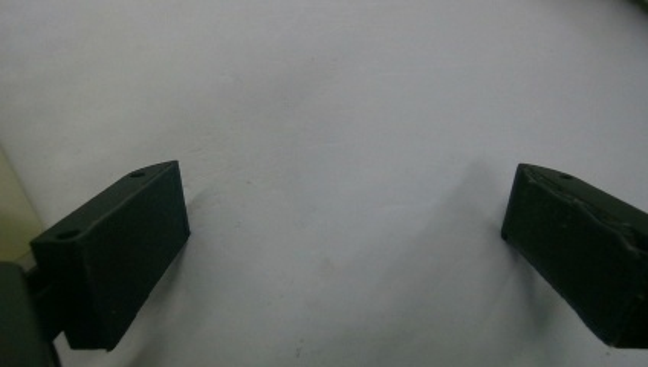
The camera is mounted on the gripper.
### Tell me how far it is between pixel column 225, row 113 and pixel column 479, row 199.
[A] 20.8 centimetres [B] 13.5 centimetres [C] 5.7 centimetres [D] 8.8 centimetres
D

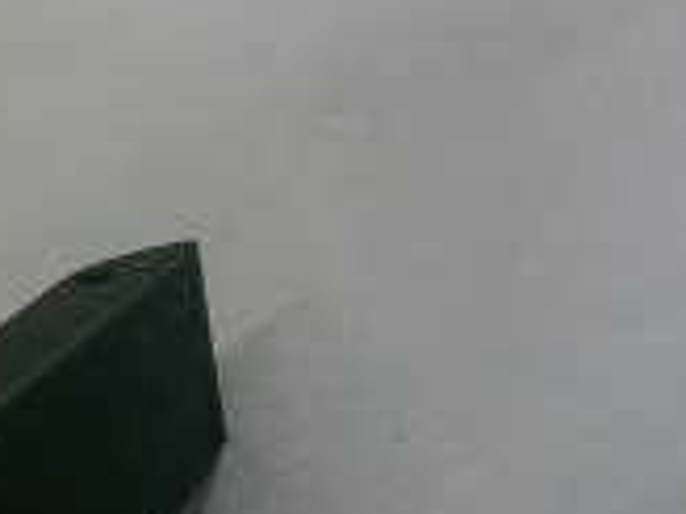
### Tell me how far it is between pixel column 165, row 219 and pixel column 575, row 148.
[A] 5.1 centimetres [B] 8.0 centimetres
A

